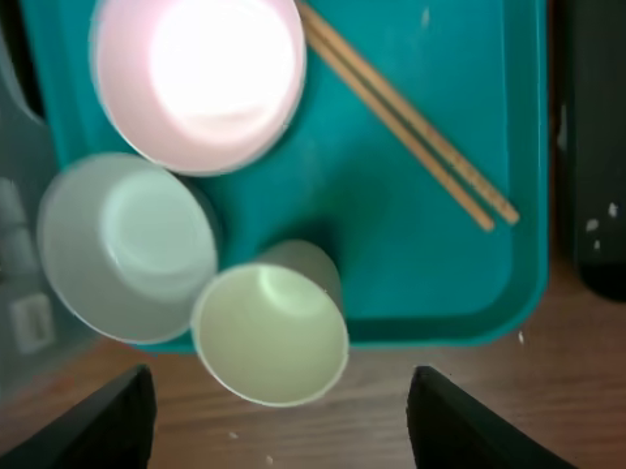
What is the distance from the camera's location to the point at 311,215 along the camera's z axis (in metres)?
0.277

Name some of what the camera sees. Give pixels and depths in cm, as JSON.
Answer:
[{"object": "small round white cup", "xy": [271, 335], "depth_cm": 24.5}]

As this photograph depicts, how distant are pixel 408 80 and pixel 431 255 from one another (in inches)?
4.22

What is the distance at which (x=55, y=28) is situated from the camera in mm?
268

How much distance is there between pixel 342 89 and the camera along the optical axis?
0.257 metres

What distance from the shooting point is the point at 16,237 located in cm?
24.8

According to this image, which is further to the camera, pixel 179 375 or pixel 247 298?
pixel 179 375

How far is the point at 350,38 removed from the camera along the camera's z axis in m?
0.250

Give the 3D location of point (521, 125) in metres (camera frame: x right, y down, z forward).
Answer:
(0.115, -0.061, 0.244)

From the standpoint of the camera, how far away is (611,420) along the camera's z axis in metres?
0.283

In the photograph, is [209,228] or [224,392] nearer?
[209,228]

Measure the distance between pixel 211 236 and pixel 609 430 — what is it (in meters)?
0.280

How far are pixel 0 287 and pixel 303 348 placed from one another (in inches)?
7.03

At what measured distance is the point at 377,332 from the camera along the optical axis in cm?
28.1

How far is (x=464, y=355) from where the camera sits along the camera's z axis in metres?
0.287

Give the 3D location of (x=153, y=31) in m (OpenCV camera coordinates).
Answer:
(-0.094, -0.119, 0.241)

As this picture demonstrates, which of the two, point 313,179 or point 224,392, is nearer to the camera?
point 313,179

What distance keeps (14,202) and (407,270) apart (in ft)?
0.822
